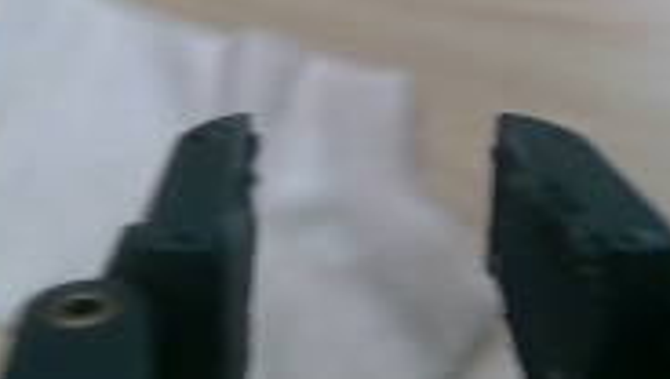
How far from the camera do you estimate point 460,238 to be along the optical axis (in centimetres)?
16.4

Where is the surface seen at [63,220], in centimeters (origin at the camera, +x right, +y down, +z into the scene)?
(-5.9, 0.7, 17.3)

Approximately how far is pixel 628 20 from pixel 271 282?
0.108 metres

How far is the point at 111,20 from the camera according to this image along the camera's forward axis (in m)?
0.205

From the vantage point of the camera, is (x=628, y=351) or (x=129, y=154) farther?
(x=129, y=154)

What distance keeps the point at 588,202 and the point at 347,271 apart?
3.40 inches

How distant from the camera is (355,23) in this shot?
19.8 centimetres

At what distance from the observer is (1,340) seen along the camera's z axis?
0.158 m

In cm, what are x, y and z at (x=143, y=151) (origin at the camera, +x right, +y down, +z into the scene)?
(-4.4, -0.9, 18.1)

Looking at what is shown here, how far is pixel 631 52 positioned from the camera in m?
0.187

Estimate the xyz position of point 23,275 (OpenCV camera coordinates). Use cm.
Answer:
(-6.6, 1.8, 16.6)

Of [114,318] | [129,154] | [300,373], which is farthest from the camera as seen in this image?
[129,154]

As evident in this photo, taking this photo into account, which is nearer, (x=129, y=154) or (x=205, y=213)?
(x=205, y=213)

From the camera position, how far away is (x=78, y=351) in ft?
0.211

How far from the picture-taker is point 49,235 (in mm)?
171

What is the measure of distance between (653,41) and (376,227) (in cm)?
8.3

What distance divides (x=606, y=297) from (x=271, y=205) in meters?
0.105

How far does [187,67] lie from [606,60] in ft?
0.330

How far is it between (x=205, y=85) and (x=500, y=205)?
11.1cm

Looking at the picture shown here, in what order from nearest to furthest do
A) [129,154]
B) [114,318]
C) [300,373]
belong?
[114,318], [300,373], [129,154]

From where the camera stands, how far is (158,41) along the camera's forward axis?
19.9cm

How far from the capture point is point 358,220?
0.551ft

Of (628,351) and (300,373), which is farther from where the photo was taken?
(300,373)
